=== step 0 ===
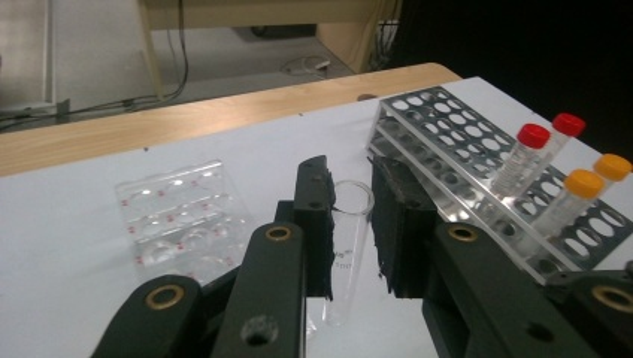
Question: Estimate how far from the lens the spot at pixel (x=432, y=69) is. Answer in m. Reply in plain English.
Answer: The spot at pixel (x=432, y=69) appears at a camera distance of 0.665 meters.

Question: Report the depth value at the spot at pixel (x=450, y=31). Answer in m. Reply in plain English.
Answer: The range from the camera to the spot at pixel (x=450, y=31) is 1.225 meters.

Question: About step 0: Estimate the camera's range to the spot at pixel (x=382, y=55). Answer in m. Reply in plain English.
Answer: The spot at pixel (x=382, y=55) has a depth from the camera of 1.888 meters.

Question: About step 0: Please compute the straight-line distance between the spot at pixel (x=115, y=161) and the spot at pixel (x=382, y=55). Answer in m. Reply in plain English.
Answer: The 3D distance between the spot at pixel (x=115, y=161) and the spot at pixel (x=382, y=55) comes to 1.801 meters.

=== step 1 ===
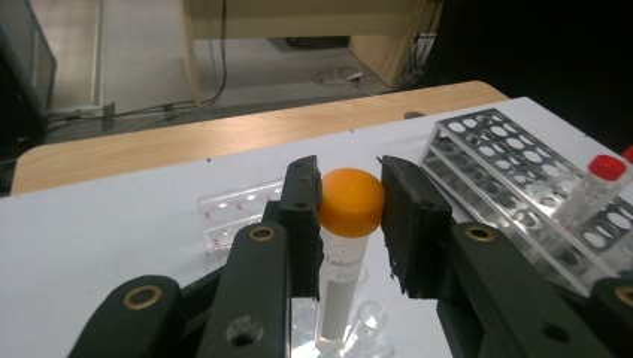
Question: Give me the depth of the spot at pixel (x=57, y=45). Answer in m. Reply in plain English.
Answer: By my estimate, the spot at pixel (x=57, y=45) is 1.865 meters from the camera.

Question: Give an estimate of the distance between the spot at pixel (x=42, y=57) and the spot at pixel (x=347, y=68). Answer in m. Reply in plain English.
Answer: A straight line from the spot at pixel (x=42, y=57) to the spot at pixel (x=347, y=68) would be 1.584 meters long.

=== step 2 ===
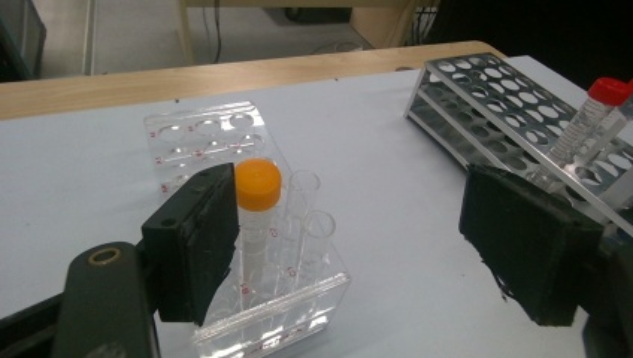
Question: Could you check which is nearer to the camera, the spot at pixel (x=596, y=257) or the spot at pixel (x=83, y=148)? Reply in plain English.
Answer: Between the spot at pixel (x=596, y=257) and the spot at pixel (x=83, y=148), the one that comes first in depth is the spot at pixel (x=596, y=257).

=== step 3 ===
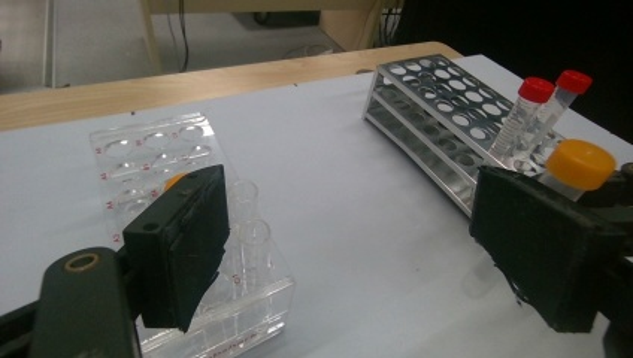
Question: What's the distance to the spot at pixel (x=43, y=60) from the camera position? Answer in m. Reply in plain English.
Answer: The camera sees the spot at pixel (x=43, y=60) at a depth of 1.557 meters.

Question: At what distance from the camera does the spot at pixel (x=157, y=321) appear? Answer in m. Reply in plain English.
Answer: The spot at pixel (x=157, y=321) lies at roughly 0.070 meters from the camera.

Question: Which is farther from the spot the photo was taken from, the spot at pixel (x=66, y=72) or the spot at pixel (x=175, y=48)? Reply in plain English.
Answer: Of the spot at pixel (x=66, y=72) and the spot at pixel (x=175, y=48), the camera is farther from the spot at pixel (x=175, y=48).

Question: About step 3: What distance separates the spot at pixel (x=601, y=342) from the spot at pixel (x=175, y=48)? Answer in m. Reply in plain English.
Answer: A string stretched from the spot at pixel (x=601, y=342) to the spot at pixel (x=175, y=48) would measure 2.018 meters.

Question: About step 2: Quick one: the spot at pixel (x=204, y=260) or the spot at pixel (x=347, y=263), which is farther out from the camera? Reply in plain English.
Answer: Of the spot at pixel (x=347, y=263) and the spot at pixel (x=204, y=260), the one sitting further away is the spot at pixel (x=347, y=263).

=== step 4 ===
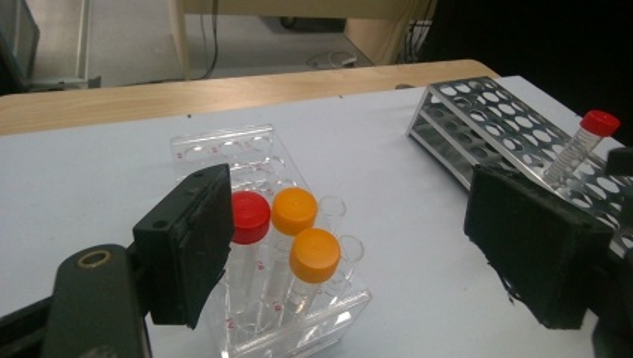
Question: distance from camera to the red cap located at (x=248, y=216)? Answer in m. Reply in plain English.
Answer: From the lens, the red cap located at (x=248, y=216) is about 0.132 meters away.

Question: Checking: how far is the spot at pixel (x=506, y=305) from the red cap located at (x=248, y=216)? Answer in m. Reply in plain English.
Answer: From the spot at pixel (x=506, y=305) to the red cap located at (x=248, y=216) it is 0.250 meters.

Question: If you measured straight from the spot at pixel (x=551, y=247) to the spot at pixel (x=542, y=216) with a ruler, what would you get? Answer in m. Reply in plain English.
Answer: In the real scene, the spot at pixel (x=551, y=247) and the spot at pixel (x=542, y=216) are separated by 0.007 meters, point to point.

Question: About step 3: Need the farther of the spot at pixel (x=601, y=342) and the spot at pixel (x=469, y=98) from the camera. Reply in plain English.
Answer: Of the spot at pixel (x=601, y=342) and the spot at pixel (x=469, y=98), the more remote from the camera is the spot at pixel (x=469, y=98).

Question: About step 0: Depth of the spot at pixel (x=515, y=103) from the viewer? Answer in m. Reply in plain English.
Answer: The spot at pixel (x=515, y=103) has a depth from the camera of 0.574 meters.

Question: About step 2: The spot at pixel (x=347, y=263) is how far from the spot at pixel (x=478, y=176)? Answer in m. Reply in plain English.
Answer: Taking depth into account, the spot at pixel (x=478, y=176) and the spot at pixel (x=347, y=263) are 0.172 meters apart.

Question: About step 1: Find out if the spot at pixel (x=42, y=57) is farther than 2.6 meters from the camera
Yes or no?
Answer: No

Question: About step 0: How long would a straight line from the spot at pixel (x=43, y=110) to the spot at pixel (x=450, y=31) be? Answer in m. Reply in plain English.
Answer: Going straight from the spot at pixel (x=43, y=110) to the spot at pixel (x=450, y=31) covers 1.717 meters.

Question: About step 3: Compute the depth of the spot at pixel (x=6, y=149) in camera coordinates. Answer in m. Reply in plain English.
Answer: The range from the camera to the spot at pixel (x=6, y=149) is 0.290 meters.

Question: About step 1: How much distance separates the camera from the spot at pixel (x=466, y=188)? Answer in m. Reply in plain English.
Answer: The distance from the camera to the spot at pixel (x=466, y=188) is 0.367 meters.

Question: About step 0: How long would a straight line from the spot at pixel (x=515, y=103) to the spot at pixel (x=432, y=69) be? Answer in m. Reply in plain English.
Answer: In the real scene, the spot at pixel (x=515, y=103) and the spot at pixel (x=432, y=69) are separated by 0.174 meters, point to point.

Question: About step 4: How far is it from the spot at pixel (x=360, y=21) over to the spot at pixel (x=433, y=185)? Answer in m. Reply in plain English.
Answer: The real-world distance between the spot at pixel (x=360, y=21) and the spot at pixel (x=433, y=185) is approximately 2.016 meters.

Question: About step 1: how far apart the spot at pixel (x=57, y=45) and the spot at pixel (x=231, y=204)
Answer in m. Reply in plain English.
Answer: The distance from the spot at pixel (x=57, y=45) to the spot at pixel (x=231, y=204) is 2.302 meters.

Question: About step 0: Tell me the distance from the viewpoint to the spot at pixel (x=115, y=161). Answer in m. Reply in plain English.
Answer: The spot at pixel (x=115, y=161) lies at roughly 0.343 meters from the camera.

